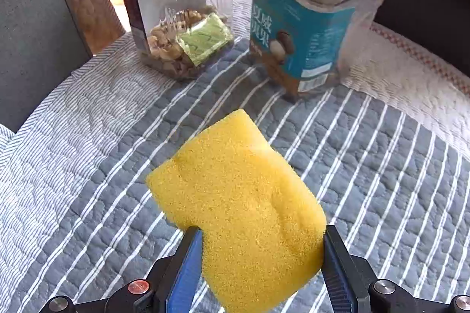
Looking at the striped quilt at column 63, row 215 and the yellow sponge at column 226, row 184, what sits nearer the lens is the yellow sponge.
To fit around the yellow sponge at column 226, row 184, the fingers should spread fifty-three millimetres.
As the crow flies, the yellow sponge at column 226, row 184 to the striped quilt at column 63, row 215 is one hundred ninety-one millimetres.
